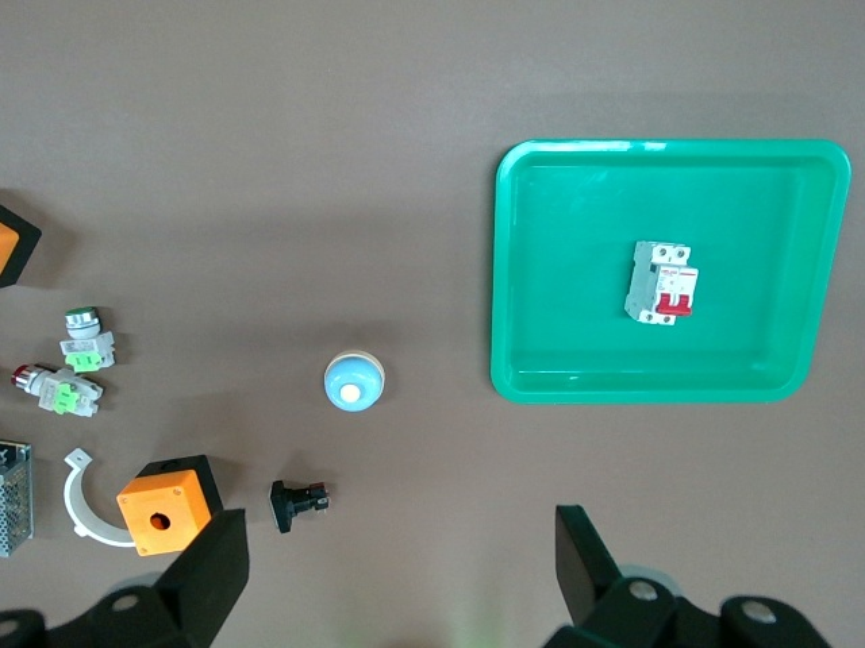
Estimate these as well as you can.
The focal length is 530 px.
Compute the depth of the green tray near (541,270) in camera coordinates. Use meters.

0.539 m

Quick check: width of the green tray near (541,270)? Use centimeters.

33.4 cm

